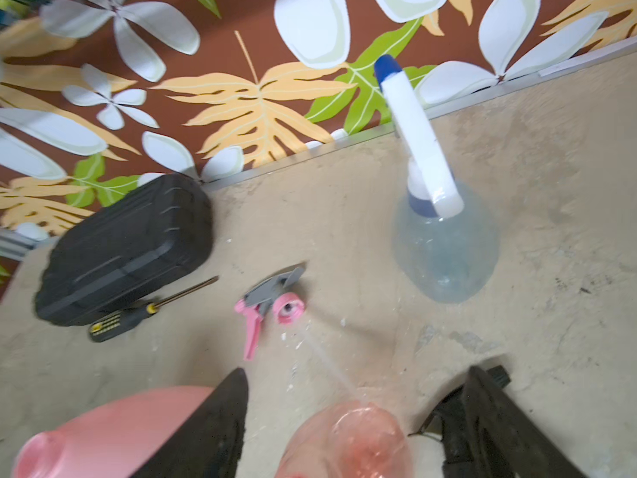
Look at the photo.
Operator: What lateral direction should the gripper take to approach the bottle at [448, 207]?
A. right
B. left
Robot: A. right
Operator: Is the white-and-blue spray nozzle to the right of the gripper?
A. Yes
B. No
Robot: A. Yes
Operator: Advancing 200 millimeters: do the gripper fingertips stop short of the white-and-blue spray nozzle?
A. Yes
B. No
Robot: B. No
